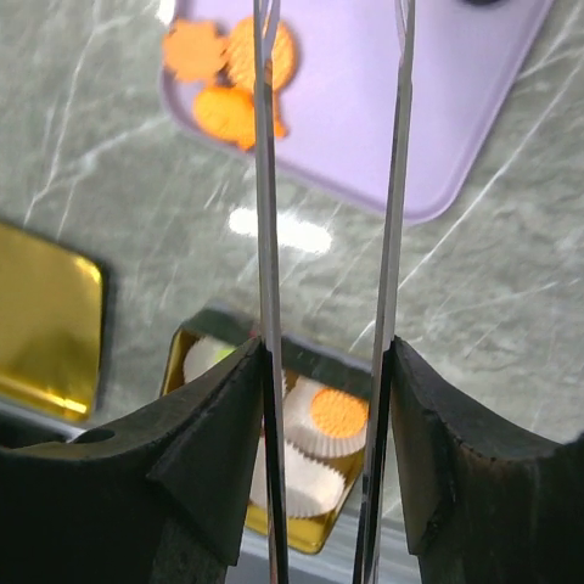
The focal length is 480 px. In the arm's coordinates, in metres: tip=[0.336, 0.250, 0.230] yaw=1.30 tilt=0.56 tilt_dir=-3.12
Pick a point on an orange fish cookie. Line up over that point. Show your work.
Orange fish cookie: at (195, 48)
Going straight down, the gripper lands at: (392, 216)
Error right in the picture ≈ -0.131 m
Error up in the picture ≈ 0.112 m
Picture right, in the arm's axes = (cos(yaw), sin(yaw)) = (cos(1.30), sin(1.30)) = (0.267, 0.964)
Picture up, in the arm's axes = (-sin(yaw), cos(yaw)) = (-0.964, 0.267)
Move = error right × picture right + error up × picture up = -0.131 × (0.267, 0.964) + 0.112 × (-0.964, 0.267) = (-0.143, -0.096) m
Goal = tip + move = (0.336, 0.250) + (-0.143, -0.096) = (0.193, 0.154) m
Distance to move = √((-0.143)² + (-0.096)²) = 0.172 m
Lined up already (within 0.02 m)? 0.172 ≥ 0.02, so no
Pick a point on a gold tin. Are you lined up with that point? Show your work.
Gold tin: at (24, 297)
Going straight down, the gripper lands at: (392, 216)
Error right in the picture ≈ -0.331 m
Error up in the picture ≈ -0.083 m
Picture right, in the arm's axes = (cos(yaw), sin(yaw)) = (cos(1.30), sin(1.30)) = (0.267, 0.964)
Picture up, in the arm's axes = (-sin(yaw), cos(yaw)) = (-0.964, 0.267)
Move = error right × picture right + error up × picture up = -0.331 × (0.267, 0.964) + (-0.083) × (-0.964, 0.267) = (-0.008, -0.341) m
Goal = tip + move = (0.336, 0.250) + (-0.008, -0.341) = (0.328, -0.091) m
Distance to move = √((-0.008)² + (-0.341)²) = 0.341 m
Lined up (within 0.02 m)? 0.341 ≥ 0.02, so no
